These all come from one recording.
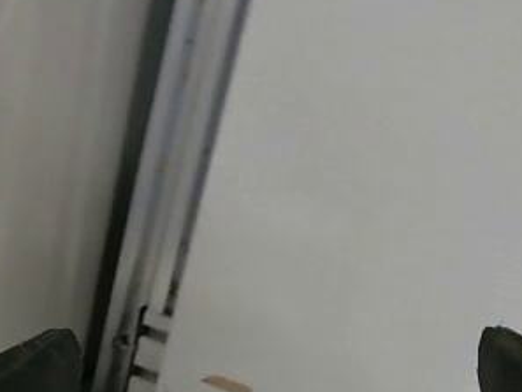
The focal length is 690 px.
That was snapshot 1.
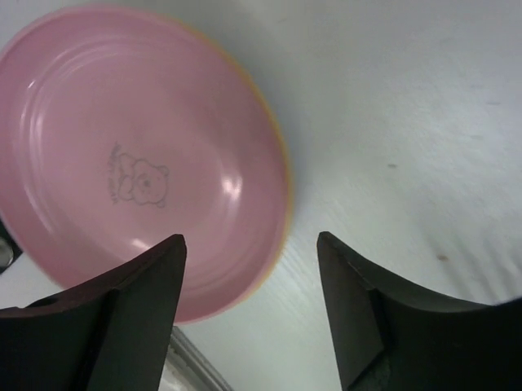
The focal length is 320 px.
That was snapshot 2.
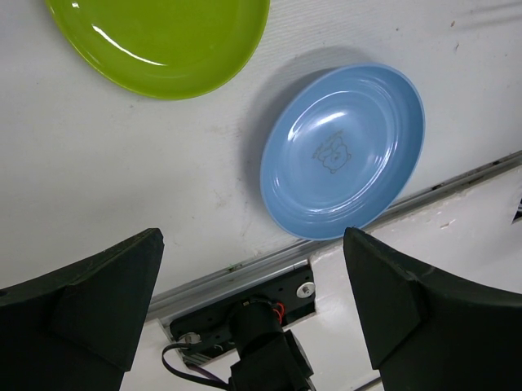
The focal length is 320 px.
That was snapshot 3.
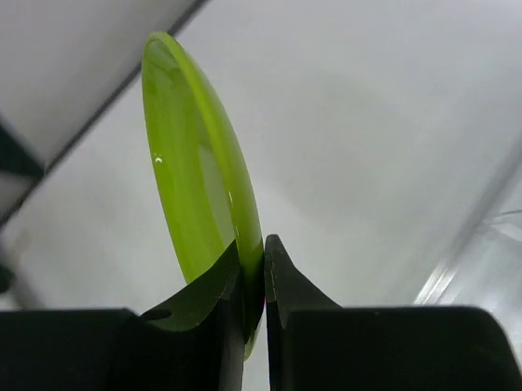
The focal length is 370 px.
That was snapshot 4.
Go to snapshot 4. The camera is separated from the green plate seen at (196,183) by 8.3 in.
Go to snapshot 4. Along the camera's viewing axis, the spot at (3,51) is 19.3 in out.
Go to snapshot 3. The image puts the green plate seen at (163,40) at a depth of 9.3 in.
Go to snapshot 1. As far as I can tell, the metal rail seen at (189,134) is 17.1 in from the camera.
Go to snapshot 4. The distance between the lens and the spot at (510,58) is 16.2 in.
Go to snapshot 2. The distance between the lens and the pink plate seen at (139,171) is 9.6 in.
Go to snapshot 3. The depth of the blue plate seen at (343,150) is 13.9 in.
